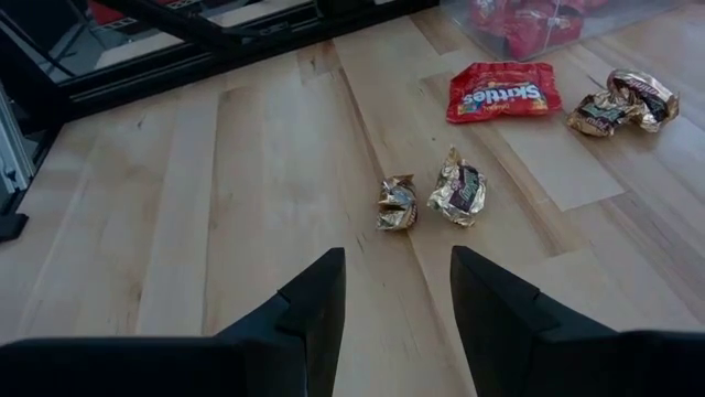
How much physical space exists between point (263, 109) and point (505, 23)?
0.241 metres

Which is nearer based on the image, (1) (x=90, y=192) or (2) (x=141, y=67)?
(1) (x=90, y=192)

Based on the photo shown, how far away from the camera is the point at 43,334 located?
0.238 meters

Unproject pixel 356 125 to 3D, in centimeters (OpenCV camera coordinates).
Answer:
(0.1, -6.4, 30.9)

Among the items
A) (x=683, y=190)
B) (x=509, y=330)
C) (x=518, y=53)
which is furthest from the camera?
(x=518, y=53)

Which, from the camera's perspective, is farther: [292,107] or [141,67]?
[141,67]

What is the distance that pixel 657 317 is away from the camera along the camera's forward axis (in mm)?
171

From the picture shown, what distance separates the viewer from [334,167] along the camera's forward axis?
28.3 centimetres

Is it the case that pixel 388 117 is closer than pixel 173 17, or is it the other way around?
pixel 388 117

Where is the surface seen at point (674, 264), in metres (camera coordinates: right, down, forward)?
(0.167, 0.034, 0.184)

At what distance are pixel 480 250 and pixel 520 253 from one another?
0.022m

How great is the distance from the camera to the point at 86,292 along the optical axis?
0.253 m

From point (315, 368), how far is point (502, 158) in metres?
0.225

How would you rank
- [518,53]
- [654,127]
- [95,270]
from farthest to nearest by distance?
[518,53]
[95,270]
[654,127]

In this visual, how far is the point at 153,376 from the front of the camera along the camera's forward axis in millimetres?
37

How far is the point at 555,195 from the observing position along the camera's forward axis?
225 millimetres

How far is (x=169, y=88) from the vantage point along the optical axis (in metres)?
0.418

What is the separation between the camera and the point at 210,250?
255 millimetres

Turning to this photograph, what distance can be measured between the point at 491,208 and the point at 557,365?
0.185 m

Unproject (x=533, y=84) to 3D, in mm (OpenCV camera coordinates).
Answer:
(141, -90, 280)

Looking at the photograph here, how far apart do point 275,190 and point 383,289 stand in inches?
4.74

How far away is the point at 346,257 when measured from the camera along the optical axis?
22.8 centimetres

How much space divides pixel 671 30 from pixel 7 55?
0.628m
